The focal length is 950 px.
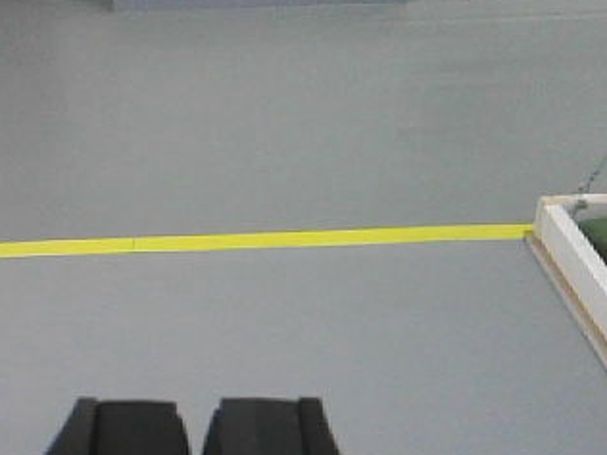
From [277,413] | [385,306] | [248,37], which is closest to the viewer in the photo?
[277,413]

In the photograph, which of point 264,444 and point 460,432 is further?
point 460,432

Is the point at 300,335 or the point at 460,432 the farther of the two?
the point at 300,335

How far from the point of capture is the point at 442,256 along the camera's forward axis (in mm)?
1799

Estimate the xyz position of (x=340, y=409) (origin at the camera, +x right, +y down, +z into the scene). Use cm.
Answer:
(5.4, 27.0, 142.0)

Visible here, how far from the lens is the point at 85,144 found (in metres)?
2.177

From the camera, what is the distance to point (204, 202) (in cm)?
196.3

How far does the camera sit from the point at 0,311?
161.3cm

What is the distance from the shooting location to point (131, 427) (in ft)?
0.448

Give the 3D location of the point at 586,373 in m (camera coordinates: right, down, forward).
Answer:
(0.431, 0.225, 1.523)

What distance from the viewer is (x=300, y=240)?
1.827 metres

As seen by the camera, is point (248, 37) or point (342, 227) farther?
point (248, 37)

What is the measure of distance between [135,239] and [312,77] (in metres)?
0.896

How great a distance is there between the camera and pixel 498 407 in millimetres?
1445

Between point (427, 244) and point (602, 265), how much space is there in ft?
1.095

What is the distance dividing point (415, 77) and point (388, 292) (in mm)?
1003

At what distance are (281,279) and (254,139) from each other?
591mm

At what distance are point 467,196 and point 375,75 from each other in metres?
0.662

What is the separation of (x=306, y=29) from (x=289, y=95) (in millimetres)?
481

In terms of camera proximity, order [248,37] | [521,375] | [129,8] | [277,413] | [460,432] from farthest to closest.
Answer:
[129,8], [248,37], [521,375], [460,432], [277,413]

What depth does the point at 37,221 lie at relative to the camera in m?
1.879

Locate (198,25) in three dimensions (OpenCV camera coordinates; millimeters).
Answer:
(-319, -616, 2871)

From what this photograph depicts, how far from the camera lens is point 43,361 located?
4.928 ft
